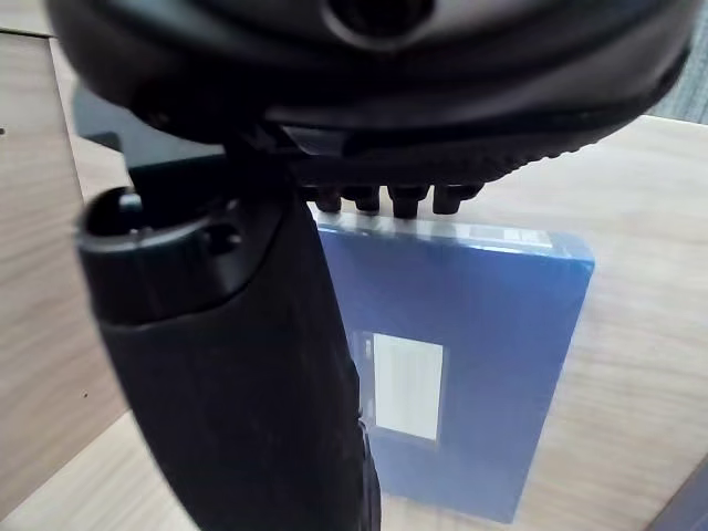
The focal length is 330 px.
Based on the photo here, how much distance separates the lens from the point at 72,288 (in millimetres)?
312

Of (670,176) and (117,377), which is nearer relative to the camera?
(117,377)

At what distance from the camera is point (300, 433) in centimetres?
6.2

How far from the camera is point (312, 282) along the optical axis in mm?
62

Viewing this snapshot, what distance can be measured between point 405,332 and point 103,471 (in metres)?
0.355

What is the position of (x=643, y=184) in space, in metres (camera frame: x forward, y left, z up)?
(0.163, -0.138, 0.042)

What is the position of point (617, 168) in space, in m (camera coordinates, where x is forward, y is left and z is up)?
(0.163, -0.125, 0.050)

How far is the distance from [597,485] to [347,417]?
29.3cm

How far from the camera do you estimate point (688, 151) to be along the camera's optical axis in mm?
152

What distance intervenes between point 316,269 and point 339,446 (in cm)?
3.8

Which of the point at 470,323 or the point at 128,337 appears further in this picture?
the point at 470,323

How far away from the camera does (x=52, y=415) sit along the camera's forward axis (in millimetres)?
316

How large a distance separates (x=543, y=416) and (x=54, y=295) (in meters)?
0.396

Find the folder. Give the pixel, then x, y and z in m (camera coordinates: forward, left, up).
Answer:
[476,364], at (0.181, -0.062, -0.051)

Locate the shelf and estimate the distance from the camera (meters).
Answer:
(632, 364), 0.207 meters

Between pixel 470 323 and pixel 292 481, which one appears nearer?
pixel 292 481

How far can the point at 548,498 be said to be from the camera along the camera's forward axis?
0.280 m

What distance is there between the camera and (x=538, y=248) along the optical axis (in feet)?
0.493

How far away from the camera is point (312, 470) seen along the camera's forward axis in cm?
6.6
